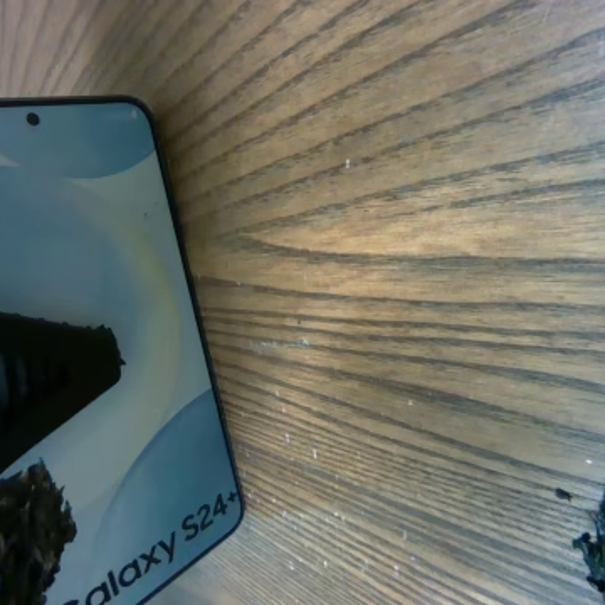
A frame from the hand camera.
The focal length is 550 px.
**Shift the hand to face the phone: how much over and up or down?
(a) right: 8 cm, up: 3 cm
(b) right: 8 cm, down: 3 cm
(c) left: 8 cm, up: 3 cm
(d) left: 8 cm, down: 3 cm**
(c) left: 8 cm, up: 3 cm

